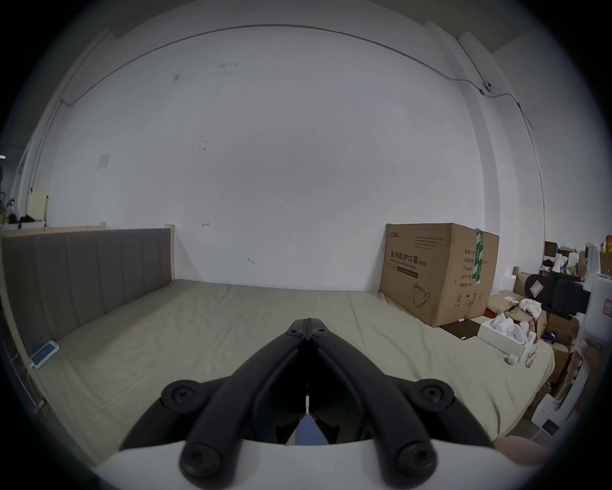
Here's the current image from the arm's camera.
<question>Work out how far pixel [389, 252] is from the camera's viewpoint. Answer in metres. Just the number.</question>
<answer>1.184</answer>
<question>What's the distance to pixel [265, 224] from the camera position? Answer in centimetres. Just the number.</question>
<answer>114.0</answer>
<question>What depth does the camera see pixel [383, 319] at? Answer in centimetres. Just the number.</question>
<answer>77.4</answer>
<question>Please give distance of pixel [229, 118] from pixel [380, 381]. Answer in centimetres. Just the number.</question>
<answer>151.2</answer>
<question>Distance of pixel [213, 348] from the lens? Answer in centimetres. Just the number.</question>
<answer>46.4</answer>
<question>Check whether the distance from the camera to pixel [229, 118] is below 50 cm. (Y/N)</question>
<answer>N</answer>
